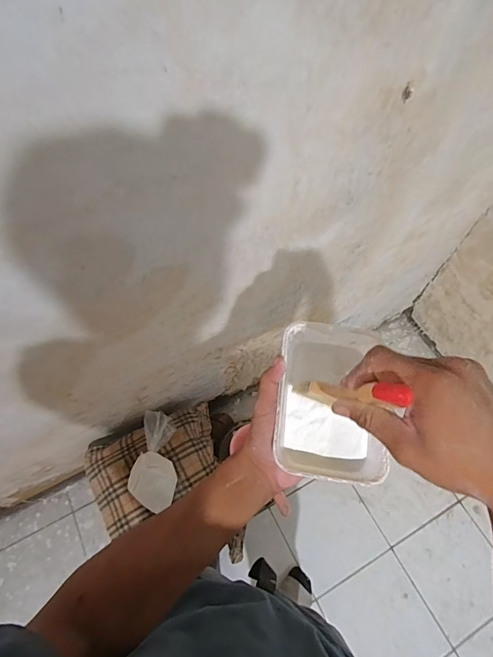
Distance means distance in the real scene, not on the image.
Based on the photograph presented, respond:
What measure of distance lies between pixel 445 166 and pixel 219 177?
21.33 inches

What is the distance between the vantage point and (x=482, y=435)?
23.0 centimetres

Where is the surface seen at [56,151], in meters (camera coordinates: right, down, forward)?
(-0.197, -0.183, 0.390)

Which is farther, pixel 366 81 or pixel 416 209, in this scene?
pixel 416 209

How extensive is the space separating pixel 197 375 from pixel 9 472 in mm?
550

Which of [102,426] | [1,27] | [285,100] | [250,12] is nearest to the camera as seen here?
[1,27]

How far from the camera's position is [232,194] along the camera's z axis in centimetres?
56.4

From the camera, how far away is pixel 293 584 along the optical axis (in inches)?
46.14

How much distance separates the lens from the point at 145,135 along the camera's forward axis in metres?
0.427

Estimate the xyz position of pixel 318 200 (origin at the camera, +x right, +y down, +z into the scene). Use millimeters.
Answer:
(129, -232, 680)

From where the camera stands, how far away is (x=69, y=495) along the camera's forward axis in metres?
1.276

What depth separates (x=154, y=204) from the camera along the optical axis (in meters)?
0.515

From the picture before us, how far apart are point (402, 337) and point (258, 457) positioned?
4.306 feet

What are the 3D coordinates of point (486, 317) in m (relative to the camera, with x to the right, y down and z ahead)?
(0.789, -0.036, 1.238)

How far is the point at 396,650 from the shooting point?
1140mm

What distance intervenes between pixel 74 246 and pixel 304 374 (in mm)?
354

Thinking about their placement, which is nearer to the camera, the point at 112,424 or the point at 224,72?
the point at 224,72

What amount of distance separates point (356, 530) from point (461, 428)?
1.226 metres

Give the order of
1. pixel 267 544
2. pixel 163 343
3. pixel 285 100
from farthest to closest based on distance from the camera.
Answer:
pixel 267 544 > pixel 163 343 > pixel 285 100

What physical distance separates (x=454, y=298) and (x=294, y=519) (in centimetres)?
93.9

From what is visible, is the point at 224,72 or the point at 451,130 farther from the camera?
the point at 451,130

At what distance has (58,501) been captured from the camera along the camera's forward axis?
1266 millimetres

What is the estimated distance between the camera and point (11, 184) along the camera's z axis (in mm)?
394
